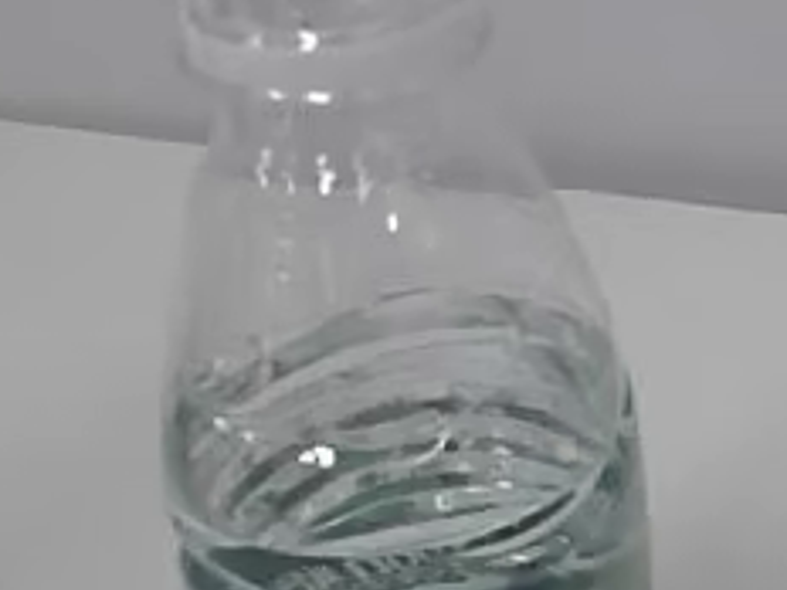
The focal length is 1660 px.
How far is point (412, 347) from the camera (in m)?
0.198
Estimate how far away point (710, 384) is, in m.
0.416
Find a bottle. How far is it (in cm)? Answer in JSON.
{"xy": [401, 428], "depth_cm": 19.8}
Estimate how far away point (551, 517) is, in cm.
20.2
